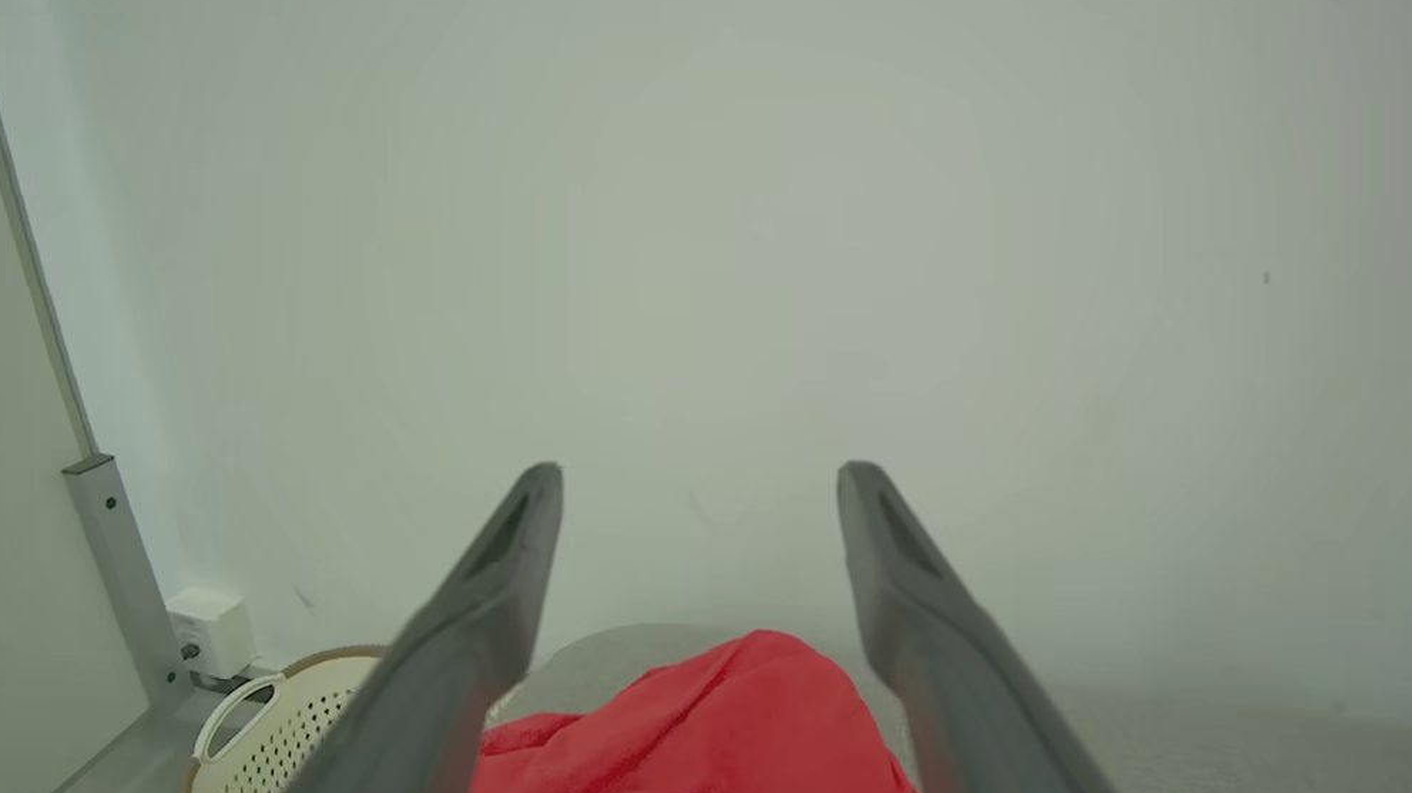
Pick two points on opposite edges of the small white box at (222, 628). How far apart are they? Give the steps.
True size: about 7.3 cm
Edges: (180, 642), (248, 620)
Size in pixels = sqrt((248 - 180)^2 + (642 - 620)^2) = 71 px
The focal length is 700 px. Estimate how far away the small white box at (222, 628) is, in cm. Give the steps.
Distance from the camera = focal length * true size / size in pixels = 700 * 7.3 / 71 = 72.0 cm
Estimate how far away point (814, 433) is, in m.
0.519
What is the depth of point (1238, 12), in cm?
37.9
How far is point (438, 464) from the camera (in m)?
0.619
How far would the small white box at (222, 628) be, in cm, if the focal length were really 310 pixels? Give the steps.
Distance from the camera = focal length * true size / size in pixels = 310 * 7.3 / 71 = 31.9 cm
